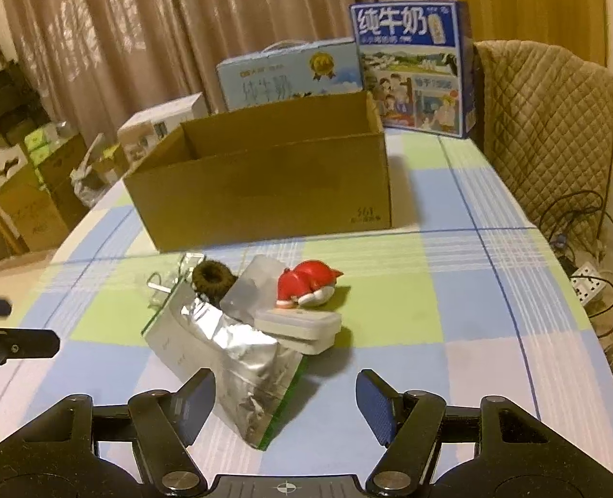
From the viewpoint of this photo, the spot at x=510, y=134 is 70.0 centimeters away.
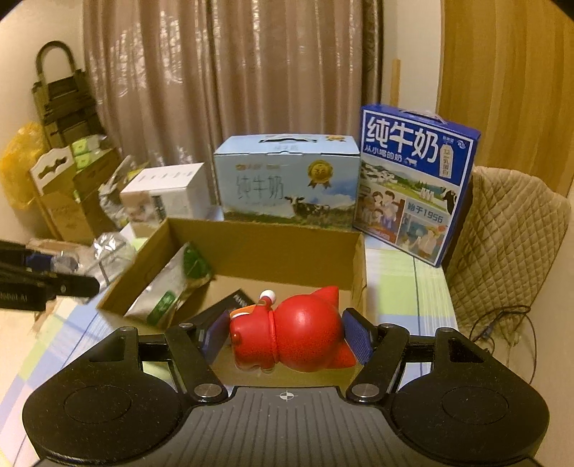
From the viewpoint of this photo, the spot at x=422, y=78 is 50.2 centimeters away.
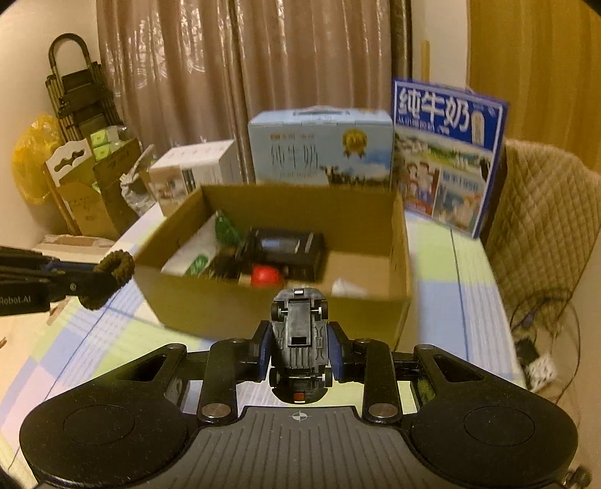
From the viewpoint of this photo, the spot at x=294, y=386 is 11.7 centimeters away.
